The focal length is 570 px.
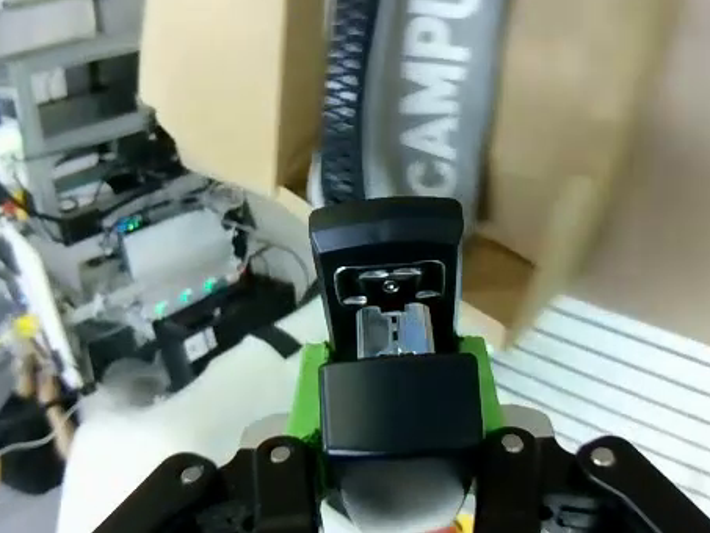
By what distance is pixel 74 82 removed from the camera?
2.318 meters

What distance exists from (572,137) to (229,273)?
2121 mm

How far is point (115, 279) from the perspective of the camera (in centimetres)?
211.0

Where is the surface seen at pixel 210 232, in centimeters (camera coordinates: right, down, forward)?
(-57.6, -13.1, 222.9)

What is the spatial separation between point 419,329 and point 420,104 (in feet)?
0.670

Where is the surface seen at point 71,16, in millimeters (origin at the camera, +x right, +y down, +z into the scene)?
(-1493, -1288, 2528)

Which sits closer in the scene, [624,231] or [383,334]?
[383,334]

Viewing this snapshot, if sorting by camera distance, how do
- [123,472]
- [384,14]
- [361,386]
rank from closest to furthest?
[361,386] < [384,14] < [123,472]

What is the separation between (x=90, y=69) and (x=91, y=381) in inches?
54.09

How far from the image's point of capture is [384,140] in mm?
281

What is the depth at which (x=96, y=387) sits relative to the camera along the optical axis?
2.178 meters

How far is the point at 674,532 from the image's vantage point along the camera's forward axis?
7.6cm

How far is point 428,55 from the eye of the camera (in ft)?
0.956

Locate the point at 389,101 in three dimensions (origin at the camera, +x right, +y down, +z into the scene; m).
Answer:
(0.017, -0.083, 0.279)

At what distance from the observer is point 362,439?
105 millimetres

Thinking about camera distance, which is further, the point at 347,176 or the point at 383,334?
the point at 347,176

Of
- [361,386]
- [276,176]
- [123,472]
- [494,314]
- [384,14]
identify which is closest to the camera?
[361,386]

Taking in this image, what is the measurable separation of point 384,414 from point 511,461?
0.085ft

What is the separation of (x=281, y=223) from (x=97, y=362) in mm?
1015

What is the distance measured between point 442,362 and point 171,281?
2.199 metres

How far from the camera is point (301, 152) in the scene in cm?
36.1

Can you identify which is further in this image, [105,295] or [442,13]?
[105,295]

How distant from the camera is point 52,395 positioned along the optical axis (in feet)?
7.371
